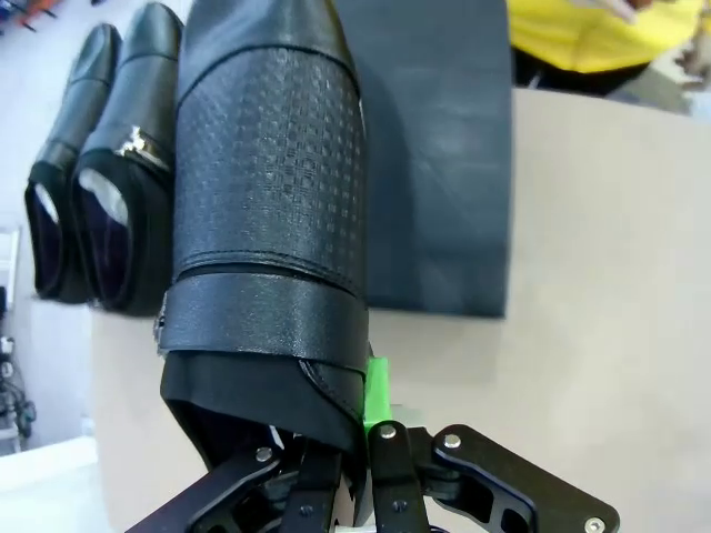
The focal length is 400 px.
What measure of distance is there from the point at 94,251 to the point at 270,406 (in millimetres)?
262

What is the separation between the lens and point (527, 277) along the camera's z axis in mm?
331

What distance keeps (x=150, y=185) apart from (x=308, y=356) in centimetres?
21.4

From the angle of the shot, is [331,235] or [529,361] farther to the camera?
[529,361]

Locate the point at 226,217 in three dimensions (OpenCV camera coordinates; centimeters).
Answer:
(-3.5, -1.5, 10.4)

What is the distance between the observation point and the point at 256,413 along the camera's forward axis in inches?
3.67

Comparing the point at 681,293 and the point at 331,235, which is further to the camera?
the point at 681,293

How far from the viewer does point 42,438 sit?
164.5 centimetres

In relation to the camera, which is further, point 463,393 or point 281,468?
point 463,393

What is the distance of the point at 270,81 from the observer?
0.362 feet

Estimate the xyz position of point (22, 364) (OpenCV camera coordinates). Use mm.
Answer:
(-1936, 534, 1714)

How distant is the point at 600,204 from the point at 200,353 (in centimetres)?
35.4

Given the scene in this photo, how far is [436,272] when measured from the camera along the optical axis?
0.285 m

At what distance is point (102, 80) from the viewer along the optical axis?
0.285 m

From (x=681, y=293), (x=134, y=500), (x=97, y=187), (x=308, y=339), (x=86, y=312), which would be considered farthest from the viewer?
(x=86, y=312)

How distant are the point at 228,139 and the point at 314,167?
0.088 ft

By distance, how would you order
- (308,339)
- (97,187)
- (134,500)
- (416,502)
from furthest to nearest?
(134,500), (97,187), (308,339), (416,502)

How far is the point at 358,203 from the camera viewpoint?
12.5cm

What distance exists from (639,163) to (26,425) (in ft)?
9.217

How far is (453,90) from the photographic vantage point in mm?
259

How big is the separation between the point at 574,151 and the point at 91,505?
169.1 centimetres

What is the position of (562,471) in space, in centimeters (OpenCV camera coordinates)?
(18.9, 18.3, 30.5)

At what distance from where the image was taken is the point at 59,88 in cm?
183.3
